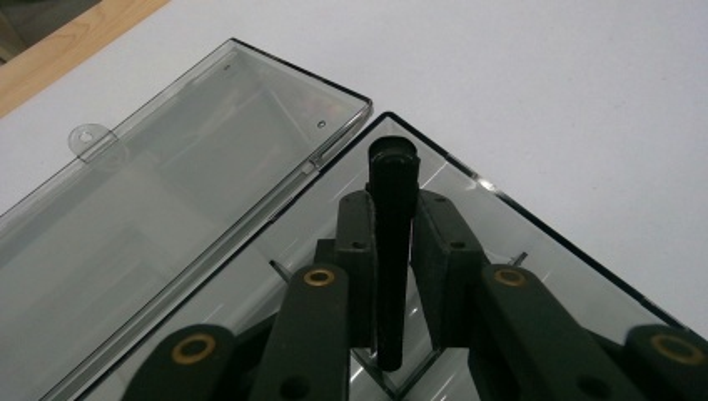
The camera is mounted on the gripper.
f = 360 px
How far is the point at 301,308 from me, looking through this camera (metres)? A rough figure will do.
0.06 metres.
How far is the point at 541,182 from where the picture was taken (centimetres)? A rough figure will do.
15 centimetres.
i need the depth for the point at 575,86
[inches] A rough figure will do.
7 inches.
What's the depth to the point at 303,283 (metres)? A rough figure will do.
0.07 metres.
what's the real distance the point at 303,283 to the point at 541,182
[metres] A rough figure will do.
0.12 metres.
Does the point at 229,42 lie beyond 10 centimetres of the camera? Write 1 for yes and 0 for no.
1
